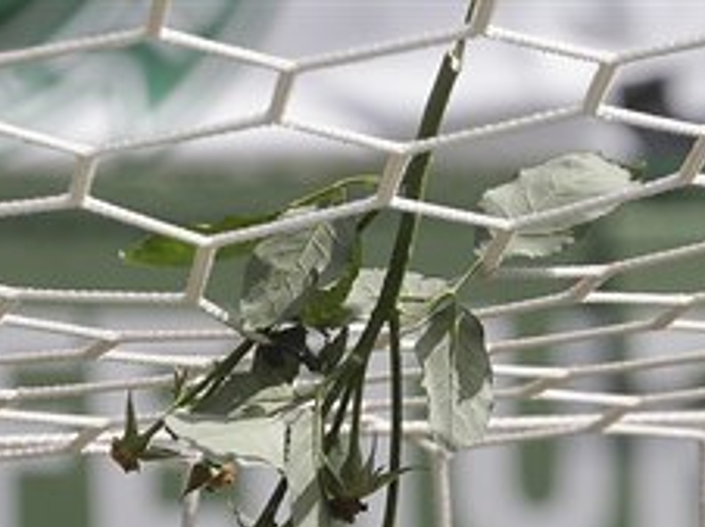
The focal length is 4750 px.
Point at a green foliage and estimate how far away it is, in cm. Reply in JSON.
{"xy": [556, 201], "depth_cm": 212.5}
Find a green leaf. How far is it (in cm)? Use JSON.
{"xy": [185, 251], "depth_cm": 212.8}
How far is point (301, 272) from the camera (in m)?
2.090
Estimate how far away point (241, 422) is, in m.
2.072
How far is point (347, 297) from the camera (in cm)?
210.7
